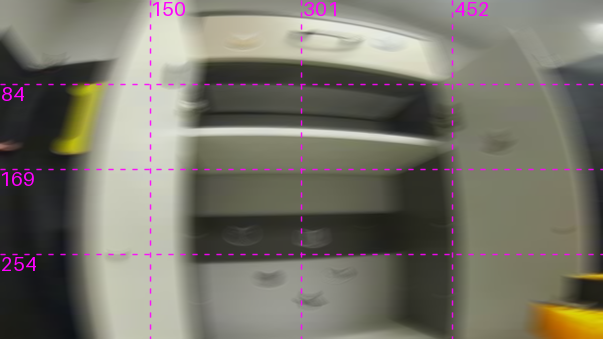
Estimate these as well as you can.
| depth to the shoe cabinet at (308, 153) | 0.572 m |
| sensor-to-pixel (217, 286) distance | 0.619 m |
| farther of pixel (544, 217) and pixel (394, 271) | pixel (394, 271) |
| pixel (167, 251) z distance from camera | 0.309 m |
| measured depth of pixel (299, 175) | 0.728 m |
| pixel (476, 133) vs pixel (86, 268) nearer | pixel (86, 268) |
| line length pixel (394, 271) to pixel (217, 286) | 0.448 m |
